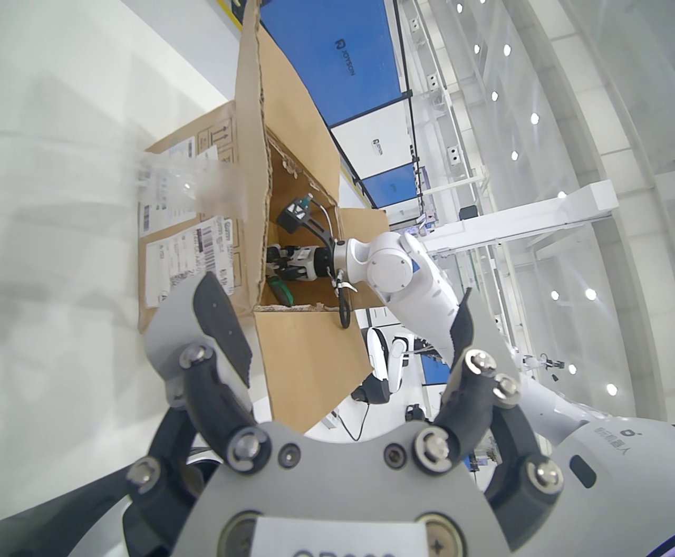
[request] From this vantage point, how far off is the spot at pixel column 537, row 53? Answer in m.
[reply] Looks like 3.91 metres.
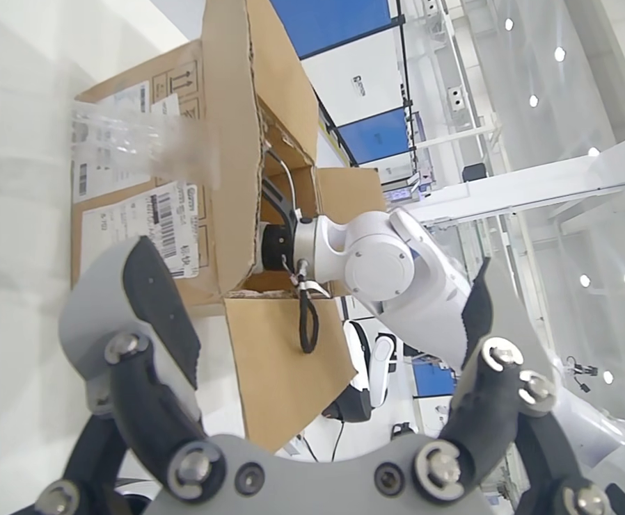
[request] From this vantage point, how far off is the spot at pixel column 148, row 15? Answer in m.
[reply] Looks like 0.45 metres.
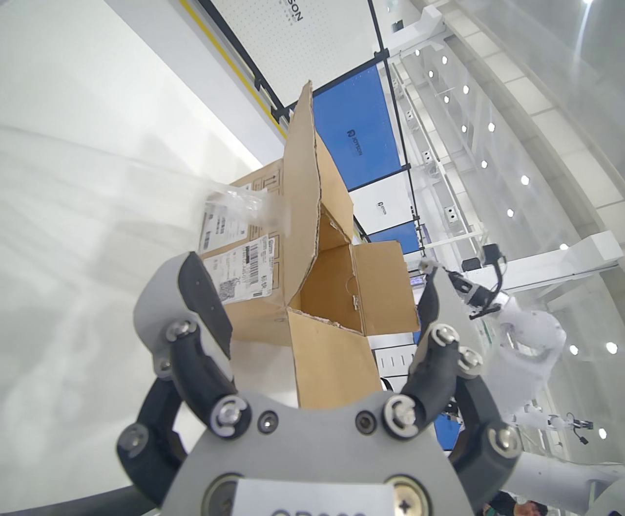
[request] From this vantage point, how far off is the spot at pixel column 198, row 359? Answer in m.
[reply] Looks like 0.07 metres.
